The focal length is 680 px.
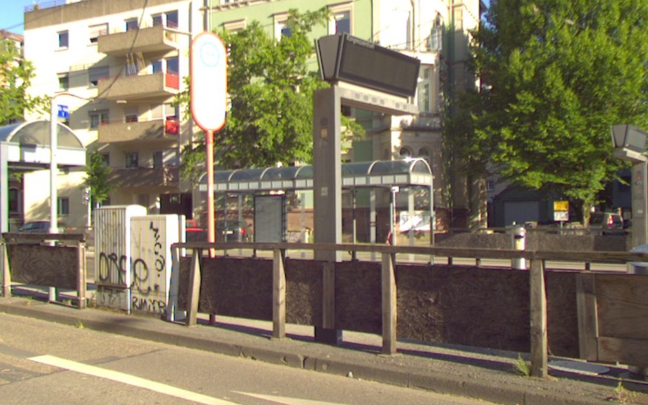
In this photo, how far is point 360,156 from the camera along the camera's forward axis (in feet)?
119

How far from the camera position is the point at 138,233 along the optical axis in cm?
894

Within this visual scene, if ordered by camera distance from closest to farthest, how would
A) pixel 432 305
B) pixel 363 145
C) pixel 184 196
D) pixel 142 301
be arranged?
1. pixel 432 305
2. pixel 142 301
3. pixel 363 145
4. pixel 184 196

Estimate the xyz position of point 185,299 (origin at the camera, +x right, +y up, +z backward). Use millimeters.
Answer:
(-1759, -1190, -8487)

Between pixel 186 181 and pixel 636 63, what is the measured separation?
80.3 ft

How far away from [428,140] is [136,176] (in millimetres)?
17533

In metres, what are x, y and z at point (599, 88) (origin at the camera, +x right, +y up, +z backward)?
(11.27, 4.57, -28.87)

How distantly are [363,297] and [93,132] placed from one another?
4070 centimetres

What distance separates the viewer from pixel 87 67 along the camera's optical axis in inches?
1738

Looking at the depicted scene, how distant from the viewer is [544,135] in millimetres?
29262

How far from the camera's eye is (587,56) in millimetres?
29028

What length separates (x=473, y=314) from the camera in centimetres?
603

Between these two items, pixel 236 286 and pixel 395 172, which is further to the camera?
pixel 395 172

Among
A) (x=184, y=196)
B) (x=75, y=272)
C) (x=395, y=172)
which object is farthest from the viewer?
(x=184, y=196)

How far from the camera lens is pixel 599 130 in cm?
3056

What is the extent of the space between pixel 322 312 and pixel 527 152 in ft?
95.8

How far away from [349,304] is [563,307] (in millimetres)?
2096

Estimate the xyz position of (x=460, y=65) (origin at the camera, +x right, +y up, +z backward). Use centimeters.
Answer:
(799, 787, -4089)

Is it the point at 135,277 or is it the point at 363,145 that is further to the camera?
the point at 363,145

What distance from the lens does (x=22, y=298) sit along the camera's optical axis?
10975mm

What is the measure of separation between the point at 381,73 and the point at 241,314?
3117 millimetres

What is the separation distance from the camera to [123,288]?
9.06 m
